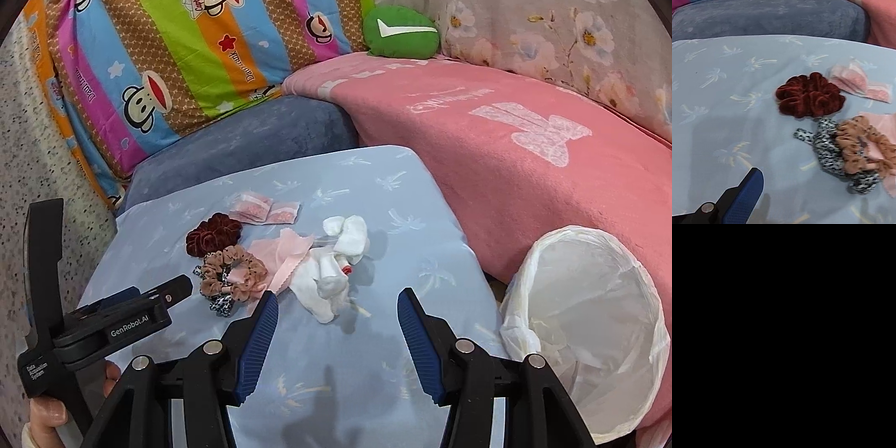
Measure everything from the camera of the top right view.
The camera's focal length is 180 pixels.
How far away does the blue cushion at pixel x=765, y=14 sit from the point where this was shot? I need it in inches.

19.4 inches

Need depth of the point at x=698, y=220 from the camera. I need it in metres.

0.067 metres

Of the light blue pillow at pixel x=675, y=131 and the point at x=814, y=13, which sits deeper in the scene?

the point at x=814, y=13

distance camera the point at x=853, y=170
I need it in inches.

6.0 inches

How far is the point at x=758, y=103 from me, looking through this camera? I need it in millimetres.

243 millimetres

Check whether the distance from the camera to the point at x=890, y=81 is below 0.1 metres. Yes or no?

no

